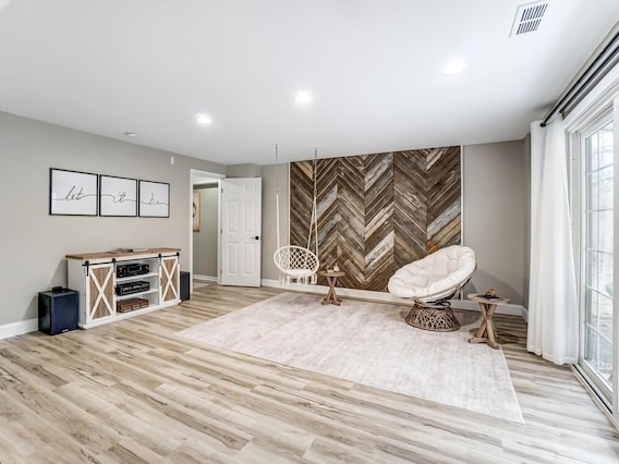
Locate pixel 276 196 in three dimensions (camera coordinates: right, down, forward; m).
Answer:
(-0.71, -0.75, 6.39)

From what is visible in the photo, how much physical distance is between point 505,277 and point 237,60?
15.4ft

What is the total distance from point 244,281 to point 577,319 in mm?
5181

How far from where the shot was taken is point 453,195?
500cm

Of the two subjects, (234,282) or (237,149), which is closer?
(237,149)

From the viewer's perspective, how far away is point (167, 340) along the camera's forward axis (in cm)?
335

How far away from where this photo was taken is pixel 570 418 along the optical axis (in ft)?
6.92

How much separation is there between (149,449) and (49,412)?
0.92 meters

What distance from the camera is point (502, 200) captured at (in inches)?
188

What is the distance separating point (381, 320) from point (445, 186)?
2433 millimetres

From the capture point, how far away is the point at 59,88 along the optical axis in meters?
2.77

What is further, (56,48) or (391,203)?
(391,203)

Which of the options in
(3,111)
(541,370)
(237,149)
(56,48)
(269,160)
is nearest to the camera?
(56,48)

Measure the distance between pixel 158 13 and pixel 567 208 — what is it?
362 centimetres

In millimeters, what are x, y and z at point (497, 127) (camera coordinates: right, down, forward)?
(2449, -1360, 4085)

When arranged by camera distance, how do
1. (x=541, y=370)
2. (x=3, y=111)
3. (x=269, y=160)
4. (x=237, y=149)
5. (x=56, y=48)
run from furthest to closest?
(x=269, y=160), (x=237, y=149), (x=3, y=111), (x=541, y=370), (x=56, y=48)

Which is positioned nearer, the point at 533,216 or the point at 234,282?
the point at 533,216

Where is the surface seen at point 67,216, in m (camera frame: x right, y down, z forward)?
(-3.20, -0.21, 3.89)

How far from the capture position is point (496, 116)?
3.62 metres

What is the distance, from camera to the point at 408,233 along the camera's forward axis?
527cm

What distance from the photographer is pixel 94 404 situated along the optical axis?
2115mm

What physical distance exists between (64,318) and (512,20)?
502cm

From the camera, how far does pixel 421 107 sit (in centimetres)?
333
